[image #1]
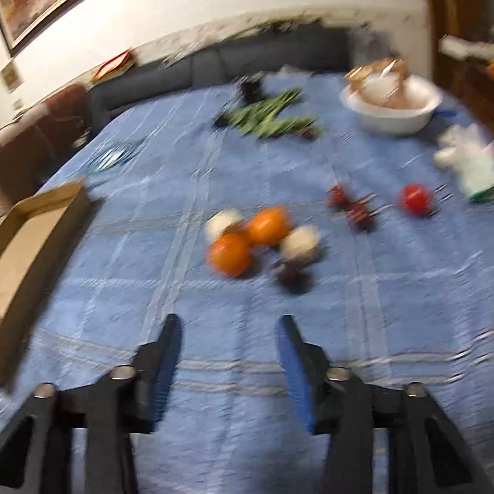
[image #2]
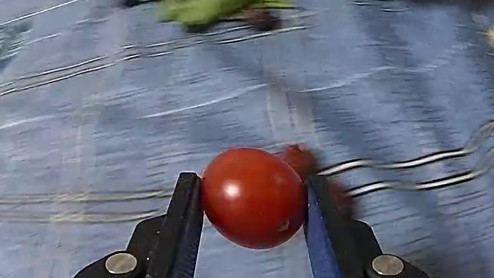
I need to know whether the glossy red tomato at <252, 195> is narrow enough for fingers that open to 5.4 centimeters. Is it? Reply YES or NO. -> YES
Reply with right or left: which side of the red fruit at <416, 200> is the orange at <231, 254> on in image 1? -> left
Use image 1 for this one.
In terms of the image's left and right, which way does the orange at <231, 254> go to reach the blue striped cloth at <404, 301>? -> right
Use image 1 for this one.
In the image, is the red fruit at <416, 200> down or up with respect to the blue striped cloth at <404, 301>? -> up
